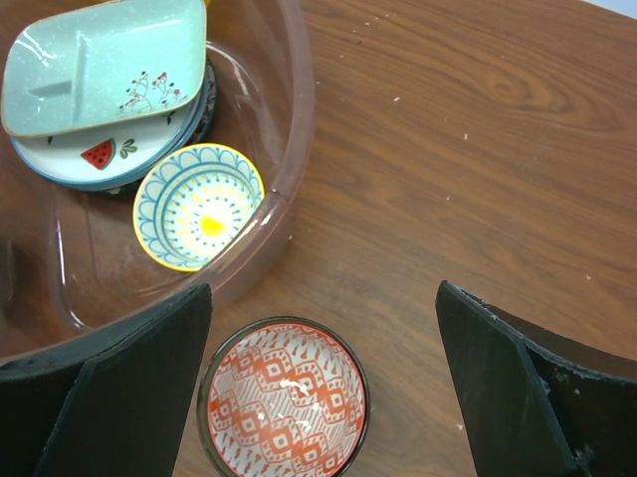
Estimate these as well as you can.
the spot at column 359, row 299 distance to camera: 15 inches
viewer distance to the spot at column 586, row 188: 15 inches
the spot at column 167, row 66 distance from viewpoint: 15 inches
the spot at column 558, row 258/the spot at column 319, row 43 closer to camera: the spot at column 558, row 258
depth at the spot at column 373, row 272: 15 inches
